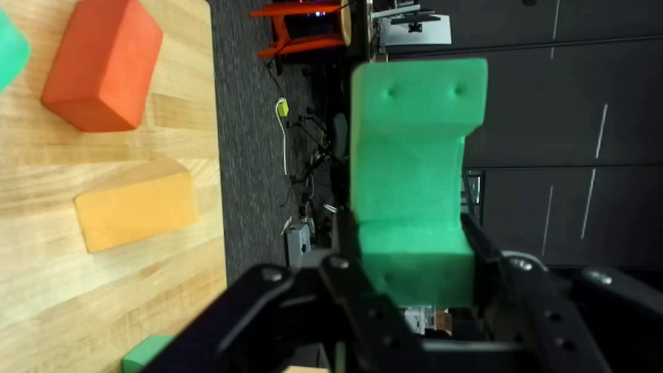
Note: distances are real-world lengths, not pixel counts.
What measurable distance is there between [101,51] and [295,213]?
386.9 centimetres

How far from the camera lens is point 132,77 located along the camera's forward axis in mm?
256

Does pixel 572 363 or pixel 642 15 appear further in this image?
pixel 642 15

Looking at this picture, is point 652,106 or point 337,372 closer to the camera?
point 337,372

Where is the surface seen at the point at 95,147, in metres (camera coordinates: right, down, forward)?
(-0.148, -0.025, 0.276)

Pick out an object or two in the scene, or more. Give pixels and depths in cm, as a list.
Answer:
- red block [103,65]: 23.6 cm
- green notched block [409,174]: 15.3 cm
- yellow-orange wedge [136,205]: 27.7 cm

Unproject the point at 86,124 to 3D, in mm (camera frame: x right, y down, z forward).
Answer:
(-143, -36, 258)

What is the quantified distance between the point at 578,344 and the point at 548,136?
17.109 ft

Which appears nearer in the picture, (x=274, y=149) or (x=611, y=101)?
(x=274, y=149)

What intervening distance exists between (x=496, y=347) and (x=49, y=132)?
249 millimetres

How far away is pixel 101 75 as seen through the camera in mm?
234

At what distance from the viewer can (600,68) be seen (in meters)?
4.455

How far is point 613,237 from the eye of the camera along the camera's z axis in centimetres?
503.6

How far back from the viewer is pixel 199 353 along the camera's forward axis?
88 millimetres

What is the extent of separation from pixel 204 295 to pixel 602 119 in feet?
16.938

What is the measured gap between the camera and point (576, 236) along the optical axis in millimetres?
5118

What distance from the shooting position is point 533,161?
487.7cm

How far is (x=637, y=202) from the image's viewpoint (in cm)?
485.0
